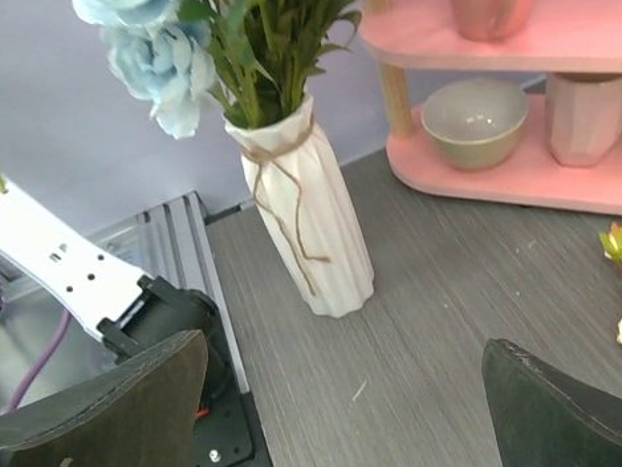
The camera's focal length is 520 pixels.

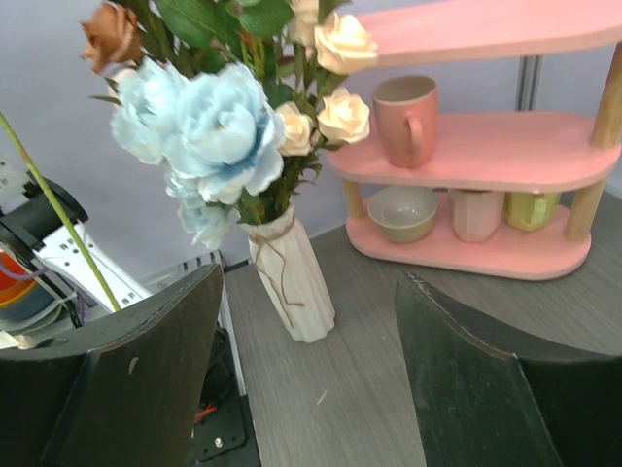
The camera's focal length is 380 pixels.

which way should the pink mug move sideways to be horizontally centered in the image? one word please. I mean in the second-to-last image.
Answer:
Left
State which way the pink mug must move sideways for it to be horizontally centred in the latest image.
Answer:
Left
